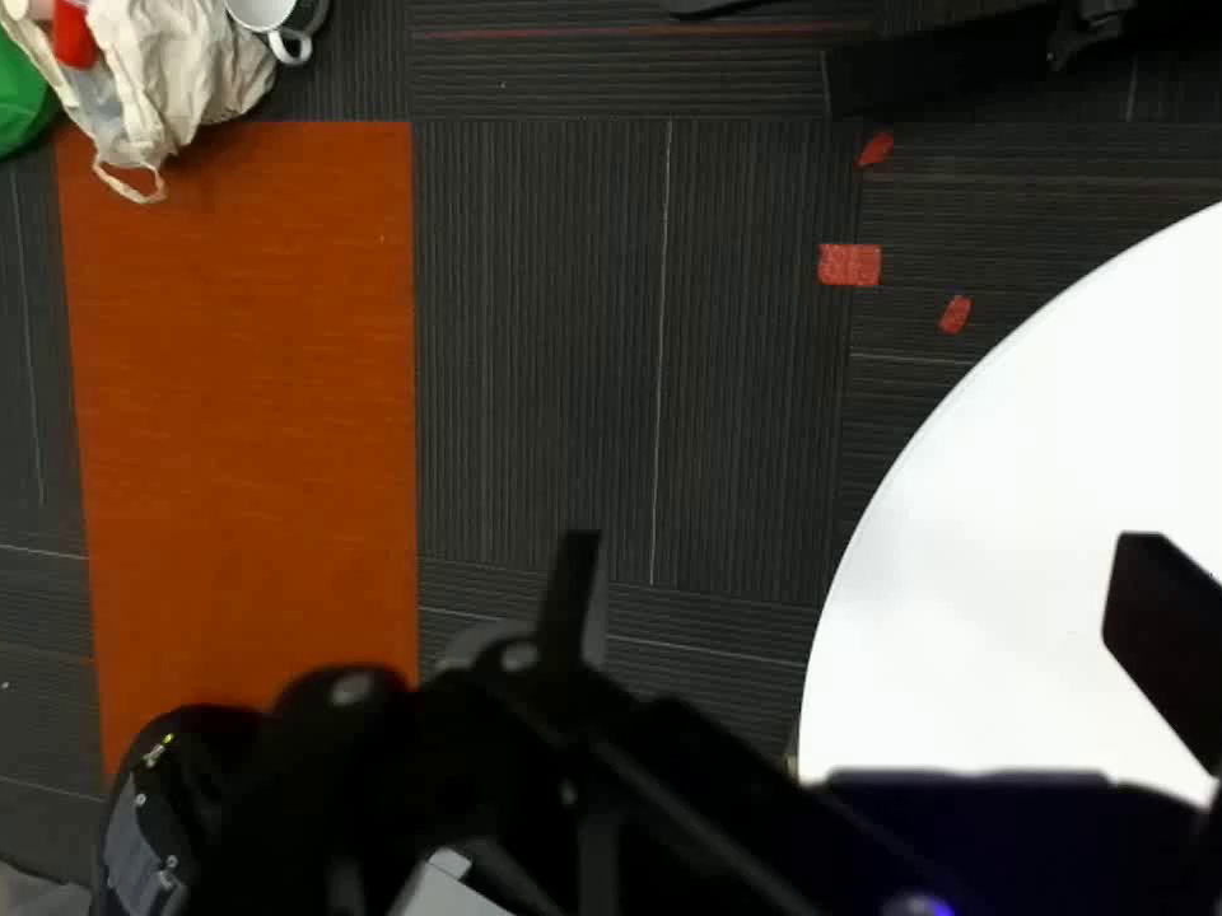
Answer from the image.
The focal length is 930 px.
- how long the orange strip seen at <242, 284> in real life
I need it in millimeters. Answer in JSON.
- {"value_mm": 915}
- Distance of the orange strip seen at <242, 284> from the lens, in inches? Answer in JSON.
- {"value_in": 55.6}
